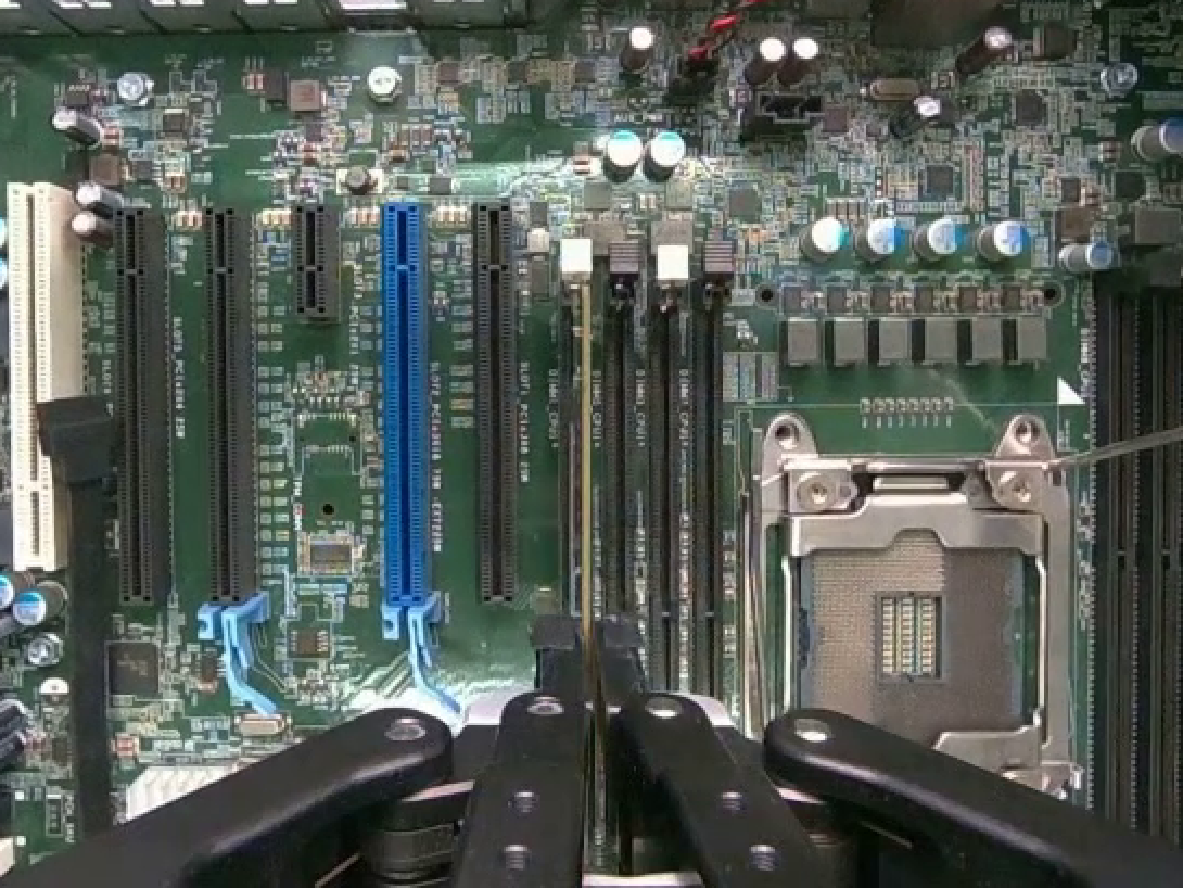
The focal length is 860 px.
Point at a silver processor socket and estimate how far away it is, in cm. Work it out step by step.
Location: (910, 595)
Edge pixels: (773, 603), (1071, 603)
Size in pixels = 1071 - 773 = 298 px
Actual size ≈ 7.0 cm
Depth = focal length * actual size / size in pixels = 860 * 7.0 / 298 = 20.2 cm
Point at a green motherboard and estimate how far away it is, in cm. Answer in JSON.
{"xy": [324, 500], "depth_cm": 20.1}
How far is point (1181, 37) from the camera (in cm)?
19.9
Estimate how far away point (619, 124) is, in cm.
19.9
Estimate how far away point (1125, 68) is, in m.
0.196
